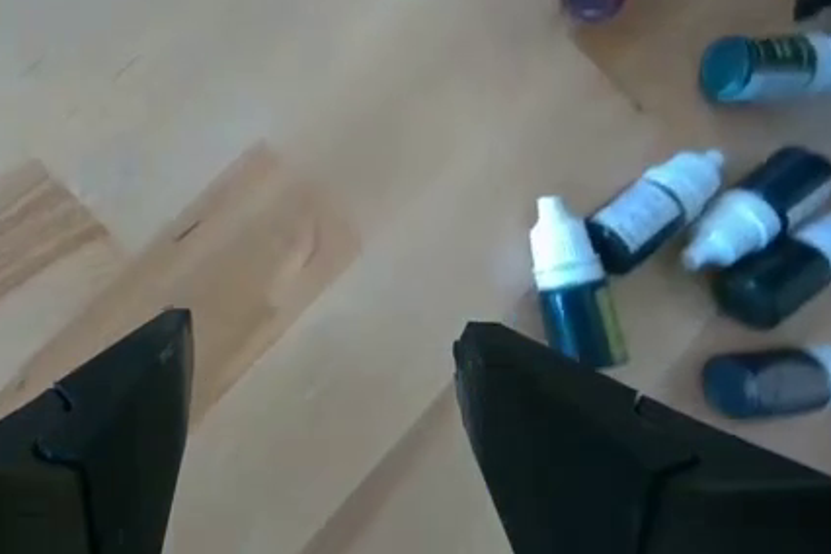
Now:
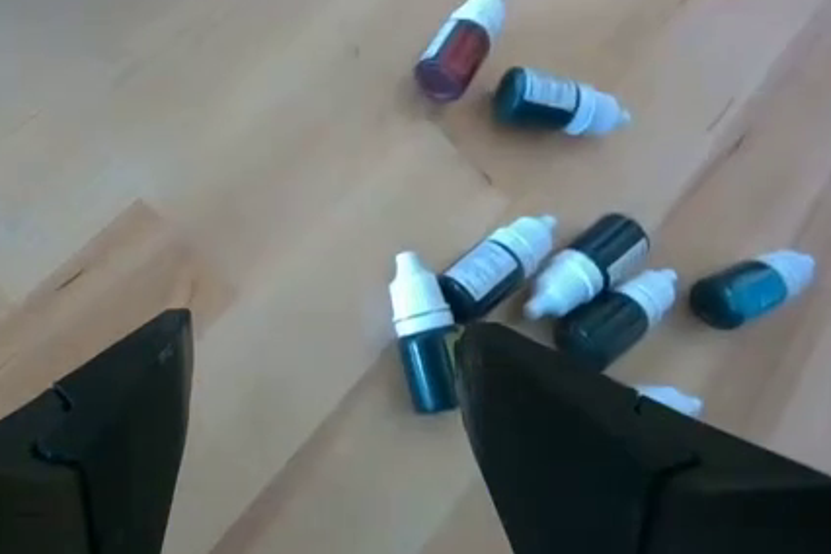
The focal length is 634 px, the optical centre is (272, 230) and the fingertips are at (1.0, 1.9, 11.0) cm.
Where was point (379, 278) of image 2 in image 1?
[519, 222]
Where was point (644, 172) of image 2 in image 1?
[830, 94]
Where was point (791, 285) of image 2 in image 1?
out of view
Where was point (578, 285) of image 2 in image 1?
[748, 230]
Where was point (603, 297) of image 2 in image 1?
[779, 243]
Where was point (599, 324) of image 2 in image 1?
[772, 275]
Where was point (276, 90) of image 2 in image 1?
[403, 16]
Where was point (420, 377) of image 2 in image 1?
[563, 334]
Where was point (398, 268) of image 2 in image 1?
[540, 213]
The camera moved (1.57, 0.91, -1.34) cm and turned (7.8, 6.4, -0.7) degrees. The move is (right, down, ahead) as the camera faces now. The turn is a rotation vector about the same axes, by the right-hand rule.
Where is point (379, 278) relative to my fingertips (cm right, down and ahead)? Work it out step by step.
Same point in image 1: (519, 222)
Lens distortion: small
Without the rotation = (519, 222) rotated by (-7.8, -6.4, 0.7) degrees = (442, 310)
Disparity in x = 442 - 379 = 63 px
Pixels from centre = 442 - 272 = 170 px
Depth = (focal length * move right - pixels from centre * move ahead) / disparity = (634 * 1.57 - 170 * (-1.34)) / 63 = (995.38 - (-227.8)) / 63 = 1223.18 / 63 = 19.4 cm
Right of the camera = (x - centre x) * depth / focal length = (379 - 272) * 19.4 / 634 = 3.3 cm
Down from the camera = (y - centre y) * depth / focal length = (278 - 230) * 19.4 / 634 = 1.5 cm
Offset = (right, down, depth) - fingertips = (3.3, 1.5, 19.4) - (1.0, 1.9, 11.0) = (2.3, -0.4, 8.4) cm
Between the fingers? no
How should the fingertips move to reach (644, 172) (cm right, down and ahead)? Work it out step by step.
Same point in image 1: (830, 94)
Lens distortion: small
Without the rotation = (830, 94) rotated by (-7.8, -6.4, 0.7) degrees = (708, 196)
Disparity in x = 708 - 644 = 64 px
Pixels from centre = 708 - 272 = 436 px
Depth = (focal length * move right - pixels from centre * move ahead) / disparity = (634 * 1.57 - 436 * (-1.34)) / 64 = (995.38 - (-584.24)) / 64 = 1579.62 / 64 = 24.7 cm
Right of the camera ≈ 14.7 cm
Down from the camera ≈ -2.3 cm
Offset = (right, down, depth) - fingertips = (14.7, -2.3, 24.7) - (1.0, 1.9, 11.0) = (13.7, -4.2, 13.7) cm
Between the fingers? no
